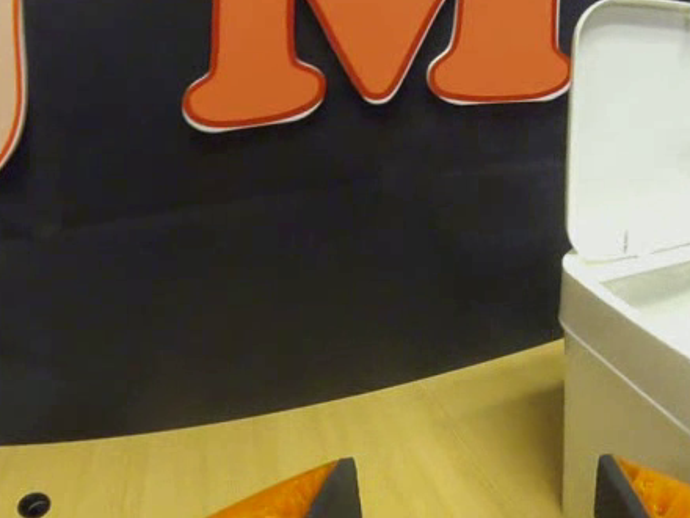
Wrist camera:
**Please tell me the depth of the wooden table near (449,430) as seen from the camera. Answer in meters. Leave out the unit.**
0.500

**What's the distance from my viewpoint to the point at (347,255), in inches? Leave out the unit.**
18.6

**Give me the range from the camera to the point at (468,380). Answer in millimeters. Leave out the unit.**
572

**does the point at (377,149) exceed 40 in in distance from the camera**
No

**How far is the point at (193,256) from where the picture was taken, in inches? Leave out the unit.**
17.5

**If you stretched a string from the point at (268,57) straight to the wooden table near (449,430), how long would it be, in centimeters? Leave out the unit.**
44.2

